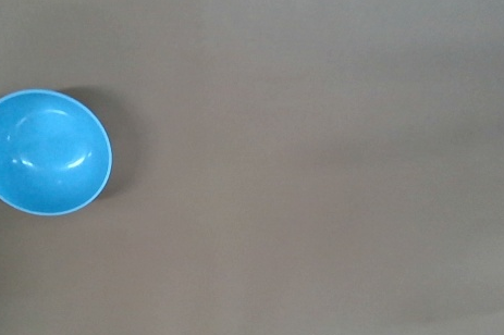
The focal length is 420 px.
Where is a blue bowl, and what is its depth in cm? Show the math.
Position in the image: (42, 151)
Endpoints: (42, 89), (42, 214)
Size in pixels = 214 − 89 = 125 px
Actual size ≈ 13.2 cm
Distance = focal length × actual size / size in pixels = 420 × 13.2 / 125 = 44.4 cm
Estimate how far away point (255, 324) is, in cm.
63.0
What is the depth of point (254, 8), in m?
0.461
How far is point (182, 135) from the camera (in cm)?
50.3
